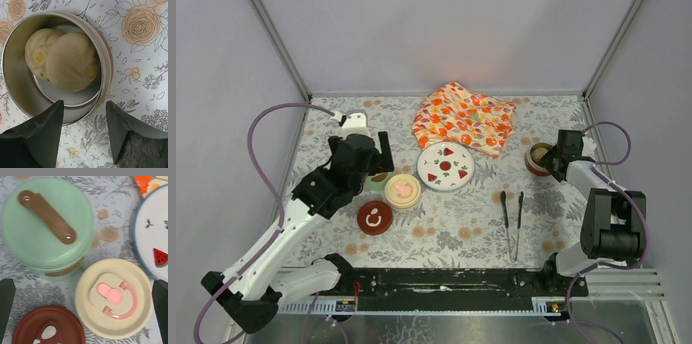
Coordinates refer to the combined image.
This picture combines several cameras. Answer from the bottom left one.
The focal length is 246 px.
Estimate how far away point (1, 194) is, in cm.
44.3
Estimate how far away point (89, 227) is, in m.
0.27
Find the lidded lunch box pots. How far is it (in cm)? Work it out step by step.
Location: (48, 221)
Endpoints: (5, 203), (89, 248)
Apparent size = sqrt((89 - 5)^2 + (248 - 203)^2) = 95 px
Real size ≈ 10.6 cm
Distance = focal length * real size / apparent size = 246 * 10.6 / 95 = 27.4 cm
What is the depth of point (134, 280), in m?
0.36
